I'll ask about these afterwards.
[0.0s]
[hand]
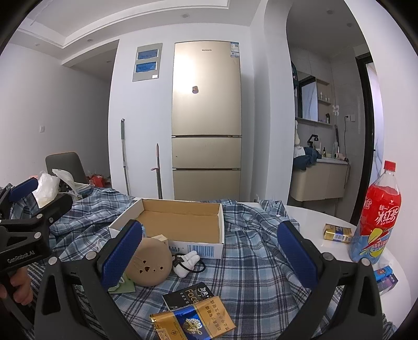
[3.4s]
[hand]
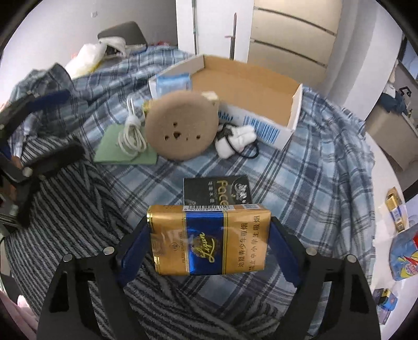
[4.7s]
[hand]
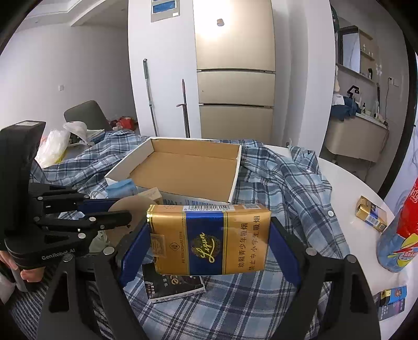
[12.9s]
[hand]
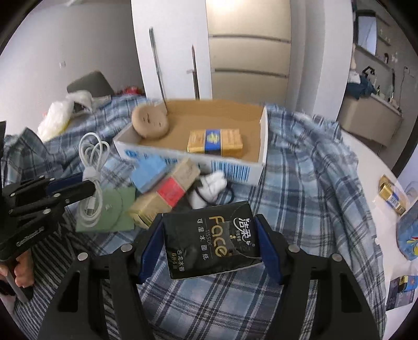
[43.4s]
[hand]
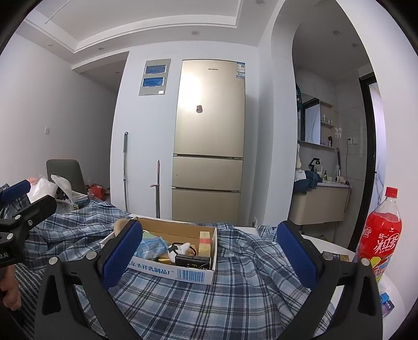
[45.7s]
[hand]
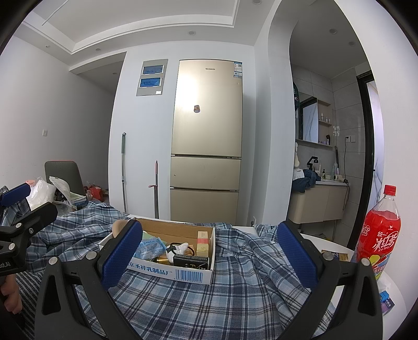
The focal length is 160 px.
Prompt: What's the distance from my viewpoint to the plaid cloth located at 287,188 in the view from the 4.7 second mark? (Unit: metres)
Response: 0.25 m

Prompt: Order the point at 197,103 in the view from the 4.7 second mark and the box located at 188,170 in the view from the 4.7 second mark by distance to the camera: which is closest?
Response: the box located at 188,170 in the view from the 4.7 second mark

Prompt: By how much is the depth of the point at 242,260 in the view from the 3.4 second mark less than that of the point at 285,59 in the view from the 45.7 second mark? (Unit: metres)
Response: 1.03 m

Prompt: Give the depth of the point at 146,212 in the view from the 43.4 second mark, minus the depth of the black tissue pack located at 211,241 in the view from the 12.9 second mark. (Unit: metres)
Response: 1.65 m

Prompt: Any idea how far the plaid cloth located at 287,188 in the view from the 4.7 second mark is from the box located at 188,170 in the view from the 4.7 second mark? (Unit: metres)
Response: 0.21 m

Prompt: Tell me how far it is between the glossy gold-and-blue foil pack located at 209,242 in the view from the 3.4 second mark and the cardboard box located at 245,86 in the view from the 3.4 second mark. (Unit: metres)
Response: 0.31 m

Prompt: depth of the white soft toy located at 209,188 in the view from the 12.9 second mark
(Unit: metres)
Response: 0.18 m

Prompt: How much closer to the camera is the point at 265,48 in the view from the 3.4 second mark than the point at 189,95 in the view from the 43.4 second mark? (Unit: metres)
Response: 0.38 m

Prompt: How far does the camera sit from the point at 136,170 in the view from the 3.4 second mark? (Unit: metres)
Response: 0.18 m

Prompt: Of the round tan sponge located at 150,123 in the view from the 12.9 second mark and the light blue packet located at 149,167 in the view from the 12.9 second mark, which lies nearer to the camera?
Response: the light blue packet

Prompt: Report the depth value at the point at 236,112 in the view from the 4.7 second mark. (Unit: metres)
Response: 1.04 m

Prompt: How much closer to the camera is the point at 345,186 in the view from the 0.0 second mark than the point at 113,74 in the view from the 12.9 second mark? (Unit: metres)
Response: 0.94 m

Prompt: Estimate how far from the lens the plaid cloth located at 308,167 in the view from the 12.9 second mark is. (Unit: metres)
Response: 0.22 m

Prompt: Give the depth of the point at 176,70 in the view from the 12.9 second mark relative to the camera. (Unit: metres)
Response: 1.39 m

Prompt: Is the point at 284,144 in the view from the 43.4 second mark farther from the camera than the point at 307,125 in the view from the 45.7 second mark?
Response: no

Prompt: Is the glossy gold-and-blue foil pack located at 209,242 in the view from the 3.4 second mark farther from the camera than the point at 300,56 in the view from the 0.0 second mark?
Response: no

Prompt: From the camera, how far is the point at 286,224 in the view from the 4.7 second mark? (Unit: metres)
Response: 0.22 m

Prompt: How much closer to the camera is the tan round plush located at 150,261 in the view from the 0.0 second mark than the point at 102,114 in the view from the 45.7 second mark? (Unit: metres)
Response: 2.66 m

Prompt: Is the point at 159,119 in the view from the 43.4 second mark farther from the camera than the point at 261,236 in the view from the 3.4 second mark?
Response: yes

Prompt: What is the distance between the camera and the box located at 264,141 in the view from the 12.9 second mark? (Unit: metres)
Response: 0.22 m

